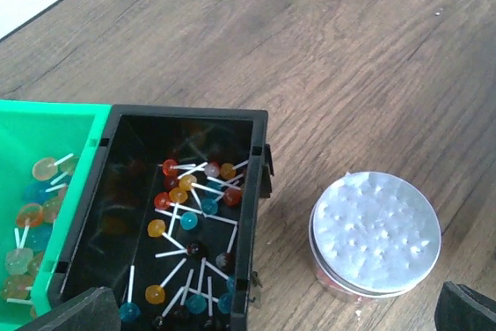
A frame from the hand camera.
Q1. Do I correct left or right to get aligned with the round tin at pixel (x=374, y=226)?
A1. Right, no doubt.

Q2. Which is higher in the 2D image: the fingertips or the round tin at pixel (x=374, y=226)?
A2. The round tin at pixel (x=374, y=226) is higher in the 2D image.

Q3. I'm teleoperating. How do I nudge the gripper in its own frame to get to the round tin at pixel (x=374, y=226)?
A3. The gripper should go 6.3 cm to the right, 4.9 cm down and 11.8 cm forward.

